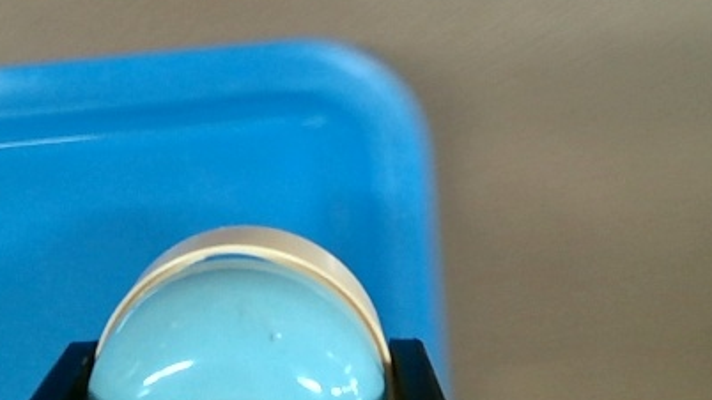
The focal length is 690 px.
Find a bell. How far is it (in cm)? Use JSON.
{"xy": [241, 390], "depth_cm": 11.5}
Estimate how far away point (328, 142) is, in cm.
21.8
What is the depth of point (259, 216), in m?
0.225
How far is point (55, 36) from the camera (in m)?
0.219
